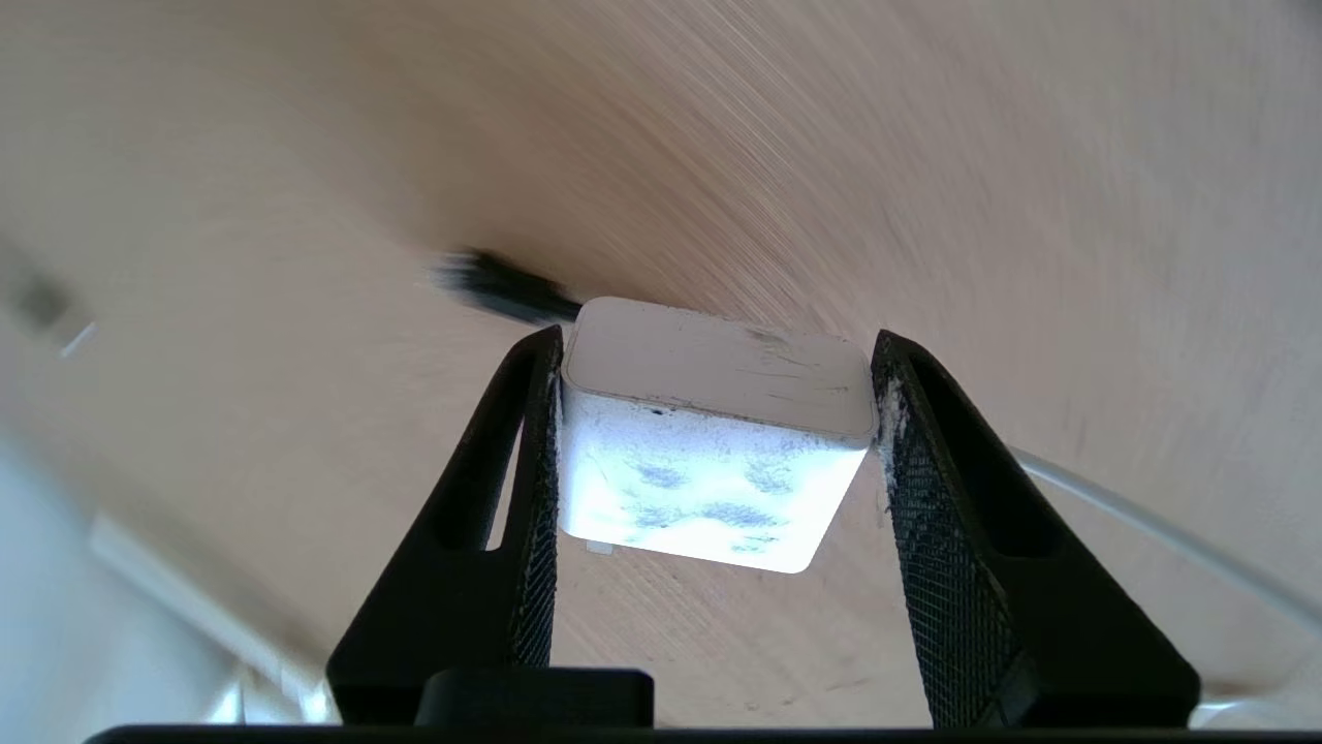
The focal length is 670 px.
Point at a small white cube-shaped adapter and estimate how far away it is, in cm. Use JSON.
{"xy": [713, 443], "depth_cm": 11.6}
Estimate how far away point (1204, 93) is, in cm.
14.1
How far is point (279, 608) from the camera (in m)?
0.331
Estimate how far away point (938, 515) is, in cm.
8.9
